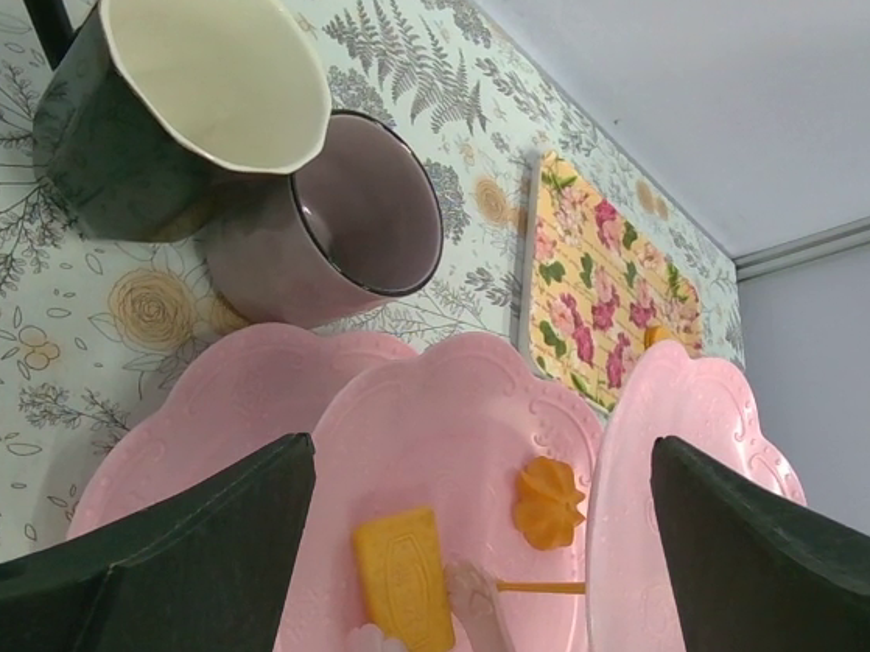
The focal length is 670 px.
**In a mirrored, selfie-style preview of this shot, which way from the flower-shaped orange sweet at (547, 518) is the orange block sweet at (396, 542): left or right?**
Right.

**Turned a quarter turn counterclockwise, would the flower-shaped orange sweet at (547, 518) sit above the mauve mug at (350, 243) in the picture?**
Yes.

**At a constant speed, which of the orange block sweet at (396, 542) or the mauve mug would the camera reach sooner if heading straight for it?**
The orange block sweet.

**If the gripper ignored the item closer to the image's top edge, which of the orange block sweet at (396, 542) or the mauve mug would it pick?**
The orange block sweet.

